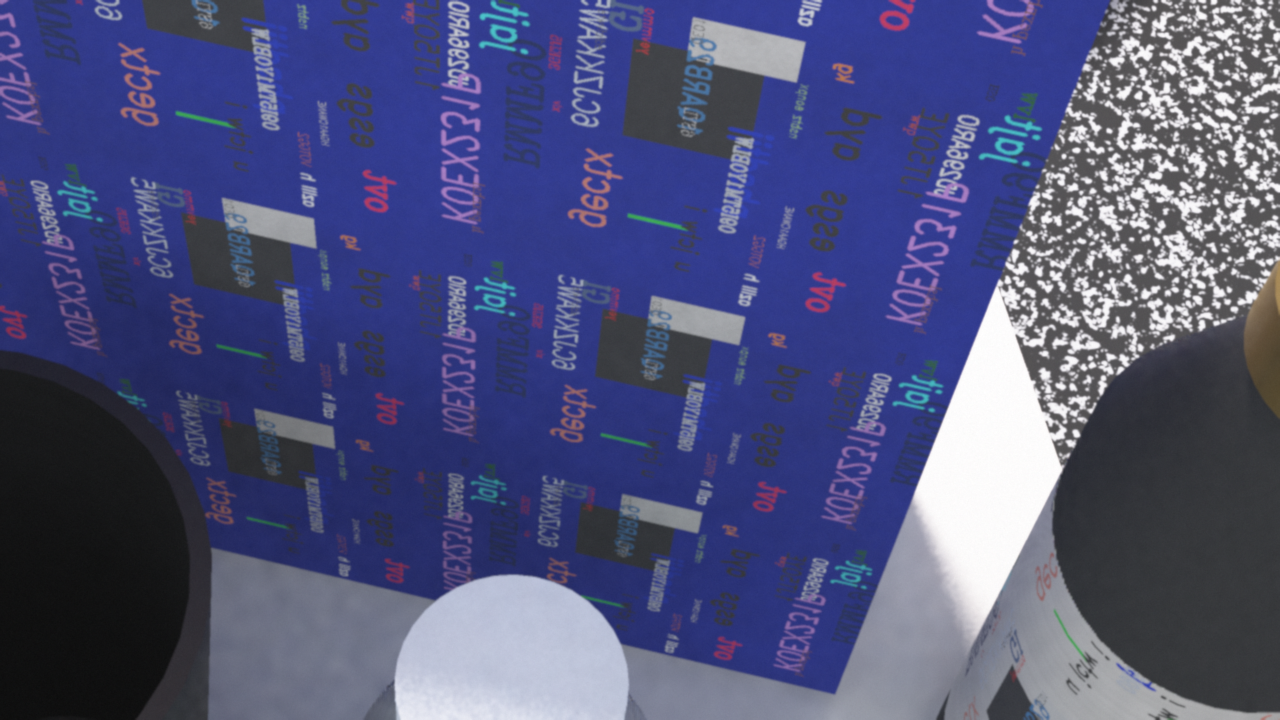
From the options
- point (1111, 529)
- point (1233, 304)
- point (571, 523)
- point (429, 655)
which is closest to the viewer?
point (429, 655)

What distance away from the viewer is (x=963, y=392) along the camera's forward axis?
47.0cm

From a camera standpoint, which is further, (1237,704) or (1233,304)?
(1233,304)

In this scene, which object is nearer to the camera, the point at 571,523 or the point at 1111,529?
the point at 1111,529

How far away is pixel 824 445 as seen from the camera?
35.4 cm

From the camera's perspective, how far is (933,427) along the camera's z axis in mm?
342

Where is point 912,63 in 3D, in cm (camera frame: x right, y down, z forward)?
(3.2, -3.5, 27.1)

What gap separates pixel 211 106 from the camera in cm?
31.1

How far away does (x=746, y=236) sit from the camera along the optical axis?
30.9 cm

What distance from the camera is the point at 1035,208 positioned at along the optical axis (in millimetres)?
497

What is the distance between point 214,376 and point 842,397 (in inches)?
4.24

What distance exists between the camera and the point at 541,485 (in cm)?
38.6

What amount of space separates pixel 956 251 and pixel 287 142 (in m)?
0.09

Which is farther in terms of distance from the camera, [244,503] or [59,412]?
[244,503]

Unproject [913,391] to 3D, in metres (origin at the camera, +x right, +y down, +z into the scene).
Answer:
(0.040, 0.005, 0.334)

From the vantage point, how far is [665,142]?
0.968 ft

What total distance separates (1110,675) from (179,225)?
6.02 inches

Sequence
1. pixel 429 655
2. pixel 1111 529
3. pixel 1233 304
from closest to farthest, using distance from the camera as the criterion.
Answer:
pixel 429 655
pixel 1111 529
pixel 1233 304

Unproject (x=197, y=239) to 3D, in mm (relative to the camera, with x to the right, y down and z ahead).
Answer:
(-66, -18, 342)

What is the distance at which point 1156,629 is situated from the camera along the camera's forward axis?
0.32m

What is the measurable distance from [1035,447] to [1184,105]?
9.8cm

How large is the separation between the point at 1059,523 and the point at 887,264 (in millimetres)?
56

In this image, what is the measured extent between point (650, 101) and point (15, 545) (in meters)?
0.14
